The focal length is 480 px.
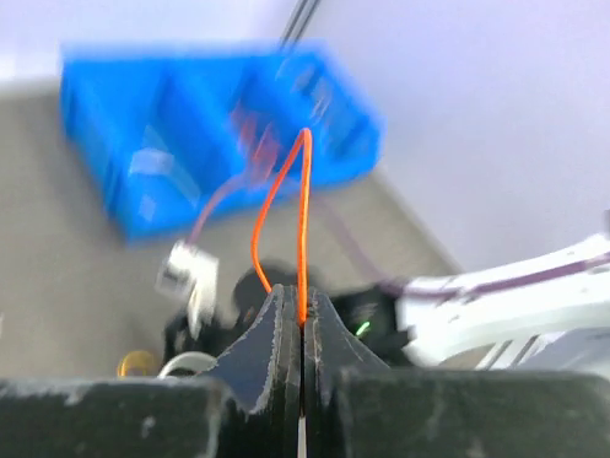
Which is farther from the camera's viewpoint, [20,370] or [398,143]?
[398,143]

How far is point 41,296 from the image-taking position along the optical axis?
1.717 ft

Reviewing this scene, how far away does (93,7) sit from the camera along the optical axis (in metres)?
0.700

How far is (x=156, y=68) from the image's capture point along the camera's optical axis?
26.97 inches

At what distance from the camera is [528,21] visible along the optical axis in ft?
2.351

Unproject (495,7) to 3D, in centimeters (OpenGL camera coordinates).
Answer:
(29.5, 34.2, -74.2)

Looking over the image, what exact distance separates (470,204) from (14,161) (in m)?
0.720

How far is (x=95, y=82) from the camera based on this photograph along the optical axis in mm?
647

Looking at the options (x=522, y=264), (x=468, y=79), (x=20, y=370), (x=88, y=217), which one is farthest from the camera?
(x=468, y=79)

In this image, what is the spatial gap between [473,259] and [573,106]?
31.7cm

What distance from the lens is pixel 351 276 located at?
74.5cm

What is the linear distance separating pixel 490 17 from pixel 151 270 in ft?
2.081

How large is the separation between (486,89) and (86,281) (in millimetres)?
667

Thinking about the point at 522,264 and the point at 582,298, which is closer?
the point at 582,298

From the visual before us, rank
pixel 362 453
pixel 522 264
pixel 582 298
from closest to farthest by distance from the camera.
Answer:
pixel 362 453 → pixel 582 298 → pixel 522 264

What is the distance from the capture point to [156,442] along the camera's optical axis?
0.031 metres

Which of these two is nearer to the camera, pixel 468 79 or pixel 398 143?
pixel 468 79

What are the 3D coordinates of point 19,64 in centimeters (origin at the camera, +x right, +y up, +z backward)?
(-41.2, 23.7, -69.6)

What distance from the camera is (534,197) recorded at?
2.595ft

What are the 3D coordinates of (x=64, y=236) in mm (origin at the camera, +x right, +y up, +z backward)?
(-286, -9, -574)

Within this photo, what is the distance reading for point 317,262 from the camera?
0.730 m

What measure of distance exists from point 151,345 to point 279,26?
2.381 ft

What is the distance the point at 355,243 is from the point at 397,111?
297mm
